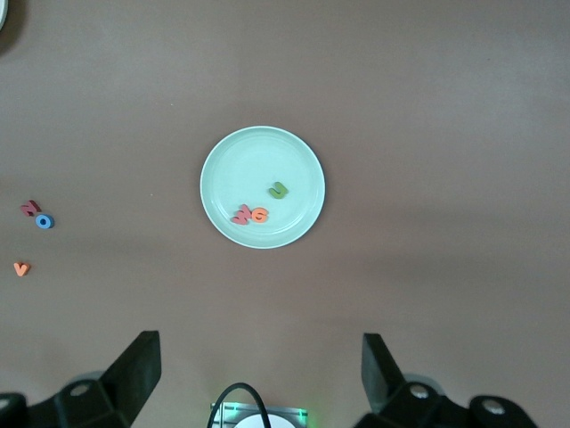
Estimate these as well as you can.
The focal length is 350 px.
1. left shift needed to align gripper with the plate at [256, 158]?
Yep
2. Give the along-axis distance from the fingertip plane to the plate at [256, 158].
16 in or so.
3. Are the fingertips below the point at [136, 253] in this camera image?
Yep.
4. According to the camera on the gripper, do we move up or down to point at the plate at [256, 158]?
Looks like up.
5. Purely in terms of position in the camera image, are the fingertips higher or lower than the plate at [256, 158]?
In the camera image, the fingertips appear lower than the plate at [256, 158].
